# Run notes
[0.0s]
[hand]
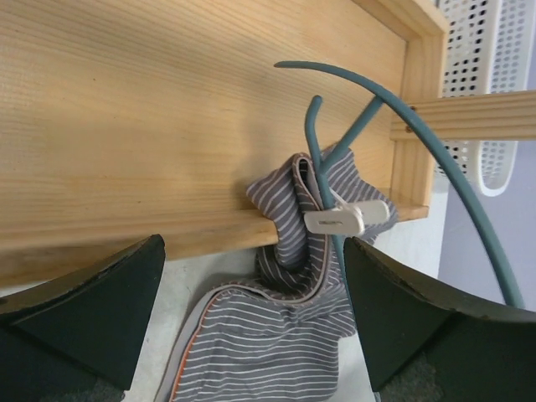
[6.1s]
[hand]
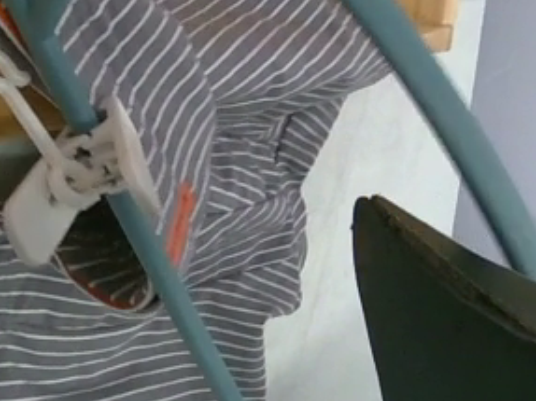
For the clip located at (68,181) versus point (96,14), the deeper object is point (96,14).
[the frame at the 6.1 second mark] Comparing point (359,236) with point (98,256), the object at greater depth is point (98,256).
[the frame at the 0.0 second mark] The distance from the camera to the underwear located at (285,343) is 12.4 in.
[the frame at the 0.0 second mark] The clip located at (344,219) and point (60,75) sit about 6.8 in from each other.
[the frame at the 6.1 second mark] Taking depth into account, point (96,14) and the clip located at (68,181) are 2.3 in apart.
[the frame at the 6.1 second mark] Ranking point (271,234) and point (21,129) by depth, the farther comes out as point (271,234).
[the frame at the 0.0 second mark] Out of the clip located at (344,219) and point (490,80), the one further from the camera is point (490,80).
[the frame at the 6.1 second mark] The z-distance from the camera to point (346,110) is 18.0 in.
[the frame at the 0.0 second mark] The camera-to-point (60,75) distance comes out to 6.5 in.
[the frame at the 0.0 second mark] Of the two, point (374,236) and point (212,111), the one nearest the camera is point (212,111).
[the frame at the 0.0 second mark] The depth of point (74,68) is 6.6 in.
